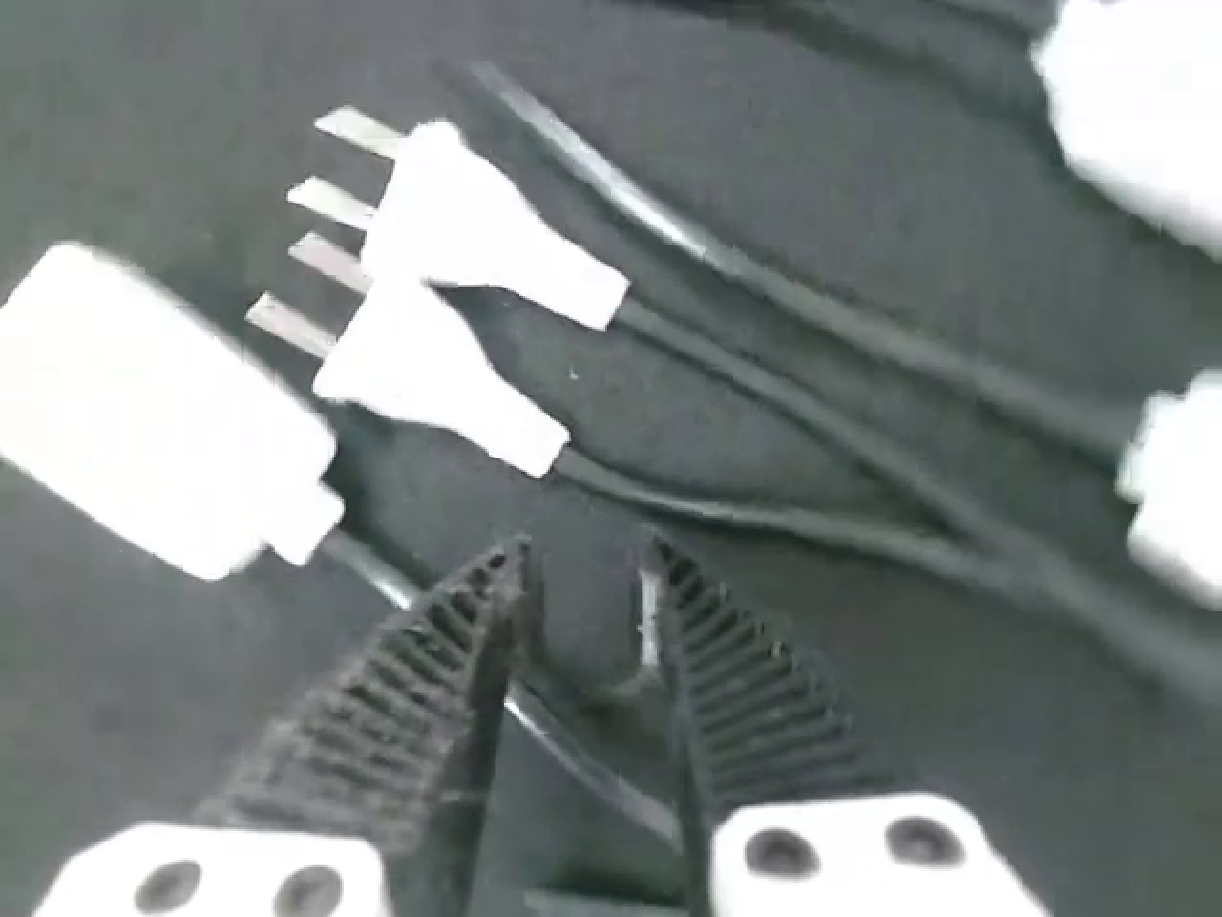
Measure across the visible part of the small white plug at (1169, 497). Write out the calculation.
Actual size ≈ 3.2 cm
Edge pixels: (1169, 394), (1169, 581)
Size in pixels = 581 − 394 = 187 px
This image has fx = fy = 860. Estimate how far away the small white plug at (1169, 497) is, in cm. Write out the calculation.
Depth = focal length × actual size / size in pixels = 860 × 3.2 / 187 = 14.7 cm
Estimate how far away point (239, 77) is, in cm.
14.7
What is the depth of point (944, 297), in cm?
14.7
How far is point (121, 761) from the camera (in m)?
0.150
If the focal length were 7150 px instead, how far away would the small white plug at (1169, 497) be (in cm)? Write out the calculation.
Depth = focal length × actual size / size in pixels = 7150 × 3.2 / 187 = 122.4 cm
